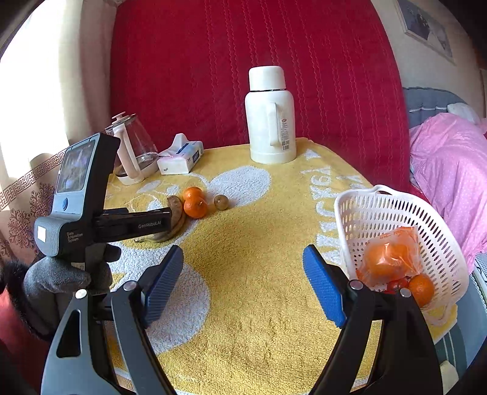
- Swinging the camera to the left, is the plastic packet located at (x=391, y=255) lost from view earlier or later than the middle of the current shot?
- Earlier
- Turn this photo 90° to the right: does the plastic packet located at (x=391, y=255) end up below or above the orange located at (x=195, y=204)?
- Below
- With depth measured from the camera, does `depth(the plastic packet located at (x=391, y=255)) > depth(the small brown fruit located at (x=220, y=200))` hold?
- No
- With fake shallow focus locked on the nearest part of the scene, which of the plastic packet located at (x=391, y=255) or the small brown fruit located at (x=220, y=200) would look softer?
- The small brown fruit
